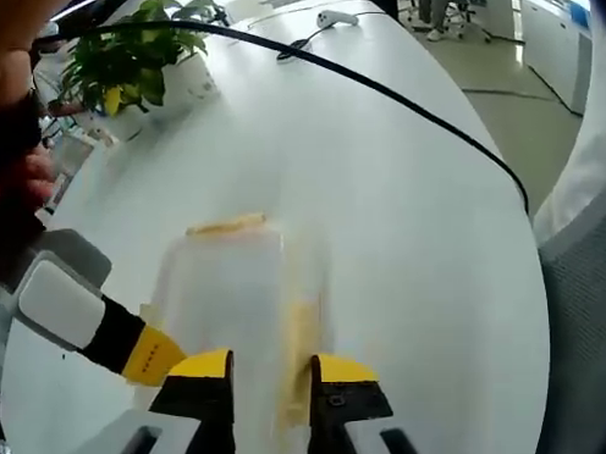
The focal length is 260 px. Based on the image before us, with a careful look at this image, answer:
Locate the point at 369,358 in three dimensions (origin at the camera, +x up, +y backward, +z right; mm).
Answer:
(-92, -163, 50)

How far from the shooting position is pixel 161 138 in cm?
49.6

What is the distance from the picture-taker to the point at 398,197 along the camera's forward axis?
0.23 meters

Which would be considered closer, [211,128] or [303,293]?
[303,293]

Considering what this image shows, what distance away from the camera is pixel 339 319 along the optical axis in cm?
18.6

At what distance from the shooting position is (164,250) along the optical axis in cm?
28.8

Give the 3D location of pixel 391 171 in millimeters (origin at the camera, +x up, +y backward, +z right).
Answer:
(56, -246, 90)

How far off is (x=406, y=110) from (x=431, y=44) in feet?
9.33

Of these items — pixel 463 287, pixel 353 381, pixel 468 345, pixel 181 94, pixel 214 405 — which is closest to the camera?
pixel 214 405

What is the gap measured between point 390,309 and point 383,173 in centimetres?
13.4

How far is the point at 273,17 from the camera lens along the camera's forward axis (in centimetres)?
100.6

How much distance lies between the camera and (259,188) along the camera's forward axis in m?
0.29

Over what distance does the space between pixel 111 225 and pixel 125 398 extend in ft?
1.03

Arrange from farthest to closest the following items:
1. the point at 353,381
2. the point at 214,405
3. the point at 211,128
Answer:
the point at 211,128 > the point at 353,381 > the point at 214,405

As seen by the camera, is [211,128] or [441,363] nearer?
[441,363]

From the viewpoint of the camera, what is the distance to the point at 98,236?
0.38 metres

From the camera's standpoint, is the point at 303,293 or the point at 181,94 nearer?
the point at 303,293

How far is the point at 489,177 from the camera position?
205 mm

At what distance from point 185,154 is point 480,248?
0.44 meters

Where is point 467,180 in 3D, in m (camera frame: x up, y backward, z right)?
(0.046, -0.213, 0.161)

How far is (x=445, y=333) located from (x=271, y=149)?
0.933 ft

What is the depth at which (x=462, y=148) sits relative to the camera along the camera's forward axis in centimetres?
23.4

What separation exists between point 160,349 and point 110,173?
2.107ft
